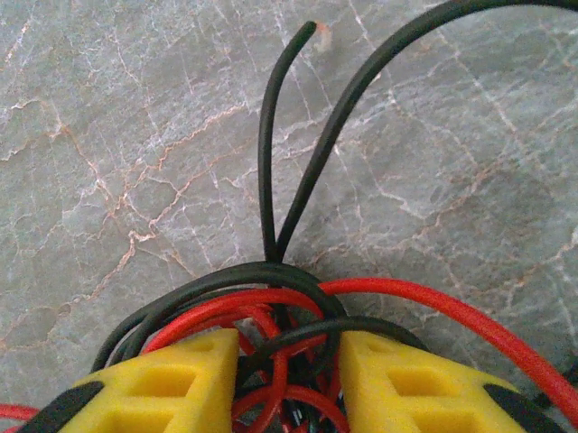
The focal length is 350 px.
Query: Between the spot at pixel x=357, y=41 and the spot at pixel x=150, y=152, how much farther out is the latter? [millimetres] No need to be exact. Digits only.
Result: 37
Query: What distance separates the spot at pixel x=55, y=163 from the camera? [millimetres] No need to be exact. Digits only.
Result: 156
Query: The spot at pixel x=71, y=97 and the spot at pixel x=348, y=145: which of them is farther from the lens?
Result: spot at pixel x=71, y=97
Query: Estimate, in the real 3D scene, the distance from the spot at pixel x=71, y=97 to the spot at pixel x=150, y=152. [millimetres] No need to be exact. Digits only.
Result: 54
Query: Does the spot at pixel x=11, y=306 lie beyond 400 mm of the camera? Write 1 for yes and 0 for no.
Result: 0
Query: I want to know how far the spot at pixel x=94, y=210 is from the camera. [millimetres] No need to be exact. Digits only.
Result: 145
